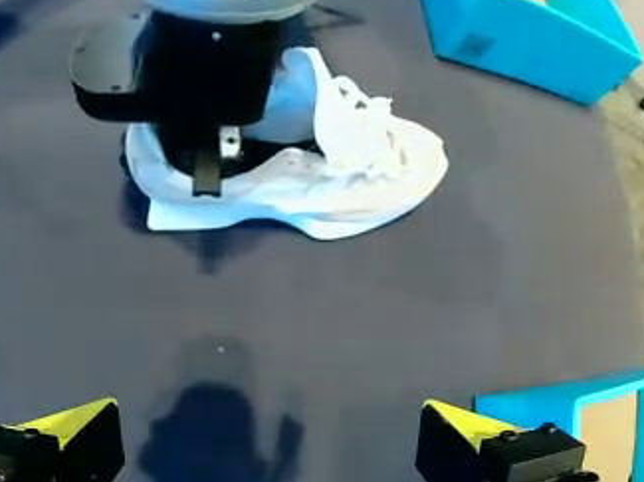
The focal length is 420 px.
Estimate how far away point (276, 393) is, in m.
0.344
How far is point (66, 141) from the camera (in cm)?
38.0
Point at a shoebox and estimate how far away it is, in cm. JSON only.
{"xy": [553, 34], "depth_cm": 37.4}
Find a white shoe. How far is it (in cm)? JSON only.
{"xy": [383, 163], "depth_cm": 32.5}
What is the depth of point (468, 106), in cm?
45.1
